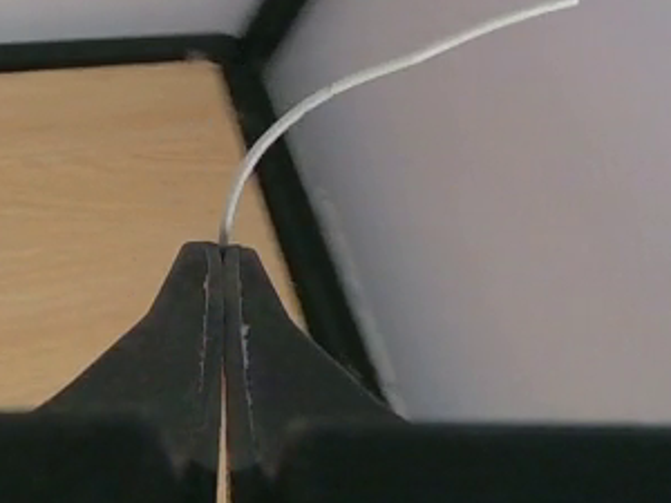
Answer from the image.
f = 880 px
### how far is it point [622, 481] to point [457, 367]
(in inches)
Around 22.7 in

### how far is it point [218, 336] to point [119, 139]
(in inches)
Around 21.2 in

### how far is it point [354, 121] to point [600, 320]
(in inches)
Around 9.7 in

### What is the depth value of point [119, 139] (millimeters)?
Around 613 mm

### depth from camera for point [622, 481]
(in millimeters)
Around 34 mm

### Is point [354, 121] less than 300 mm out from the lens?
No

